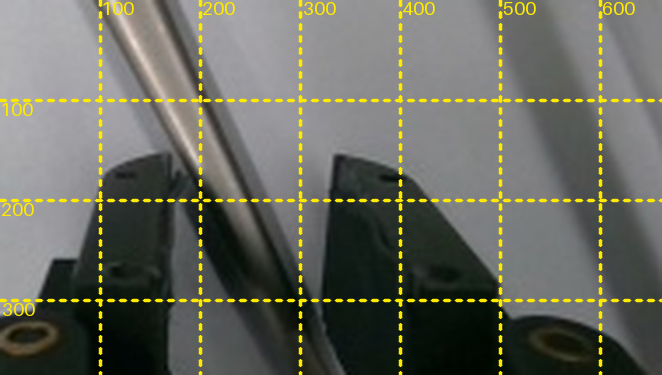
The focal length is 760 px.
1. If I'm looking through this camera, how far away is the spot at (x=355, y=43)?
11.4 cm
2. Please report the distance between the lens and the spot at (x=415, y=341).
7.2 cm
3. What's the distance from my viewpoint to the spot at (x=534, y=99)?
11.9 cm
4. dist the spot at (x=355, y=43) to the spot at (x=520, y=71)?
2.5 cm
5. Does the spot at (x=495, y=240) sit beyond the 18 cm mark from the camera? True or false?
false
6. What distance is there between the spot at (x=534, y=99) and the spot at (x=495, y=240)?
2.1 cm
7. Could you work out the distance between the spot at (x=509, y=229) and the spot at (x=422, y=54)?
2.8 cm
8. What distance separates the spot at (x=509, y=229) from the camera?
11.8 cm
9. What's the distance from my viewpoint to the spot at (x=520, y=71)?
11.9 cm
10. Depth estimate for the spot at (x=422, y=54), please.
11.6 cm
